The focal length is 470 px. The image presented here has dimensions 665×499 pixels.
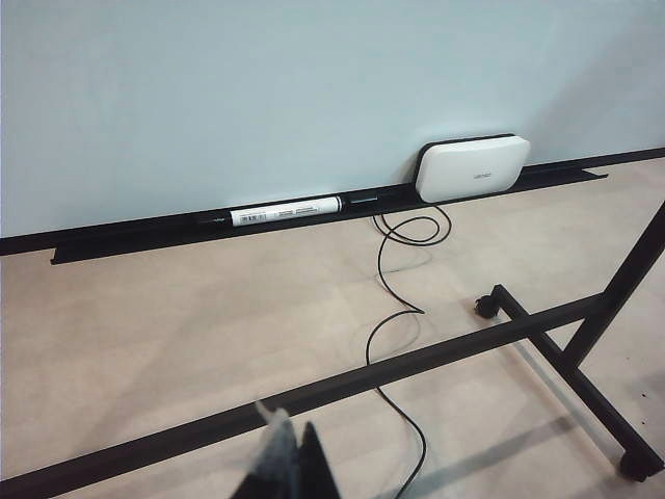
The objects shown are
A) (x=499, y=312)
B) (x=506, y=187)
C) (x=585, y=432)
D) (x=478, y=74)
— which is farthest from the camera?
(x=499, y=312)

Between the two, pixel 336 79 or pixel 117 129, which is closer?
pixel 117 129

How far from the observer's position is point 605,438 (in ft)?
3.507

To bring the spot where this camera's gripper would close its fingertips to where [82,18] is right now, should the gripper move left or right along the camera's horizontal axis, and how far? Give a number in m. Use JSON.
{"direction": "left", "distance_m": 0.155}

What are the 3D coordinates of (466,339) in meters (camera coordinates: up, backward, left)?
(-0.154, -0.820, -0.216)

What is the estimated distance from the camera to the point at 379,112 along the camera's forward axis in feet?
1.426

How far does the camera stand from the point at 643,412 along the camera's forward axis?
1.131m

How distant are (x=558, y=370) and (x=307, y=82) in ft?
3.254

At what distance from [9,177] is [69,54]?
0.340 feet

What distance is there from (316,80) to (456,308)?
3.414 feet

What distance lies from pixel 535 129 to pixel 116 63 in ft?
1.402

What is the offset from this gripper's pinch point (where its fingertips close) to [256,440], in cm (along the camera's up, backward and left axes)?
(-35.3, -88.2, 16.7)

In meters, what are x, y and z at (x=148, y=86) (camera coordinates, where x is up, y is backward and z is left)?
(0.118, -0.342, 0.139)

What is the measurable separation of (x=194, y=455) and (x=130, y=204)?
0.713 meters

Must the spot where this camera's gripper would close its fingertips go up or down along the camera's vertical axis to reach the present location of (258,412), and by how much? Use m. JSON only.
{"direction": "down", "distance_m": 0.199}

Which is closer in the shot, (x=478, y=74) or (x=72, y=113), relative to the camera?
(x=72, y=113)

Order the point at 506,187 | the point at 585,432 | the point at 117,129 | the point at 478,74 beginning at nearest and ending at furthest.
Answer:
the point at 117,129
the point at 478,74
the point at 506,187
the point at 585,432

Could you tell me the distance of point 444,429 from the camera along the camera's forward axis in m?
1.041

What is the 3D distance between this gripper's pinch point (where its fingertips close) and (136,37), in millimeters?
316

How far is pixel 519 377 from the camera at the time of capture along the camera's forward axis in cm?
116.8

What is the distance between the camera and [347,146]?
444 mm

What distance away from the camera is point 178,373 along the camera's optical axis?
1.075 meters

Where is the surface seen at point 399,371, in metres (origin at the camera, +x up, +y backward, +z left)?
(-0.194, -0.757, -0.093)

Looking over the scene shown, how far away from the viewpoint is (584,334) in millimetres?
1024

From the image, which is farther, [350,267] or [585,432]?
[350,267]

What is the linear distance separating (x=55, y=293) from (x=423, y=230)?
108.5 centimetres

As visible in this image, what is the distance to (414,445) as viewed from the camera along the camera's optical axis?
3.309 feet
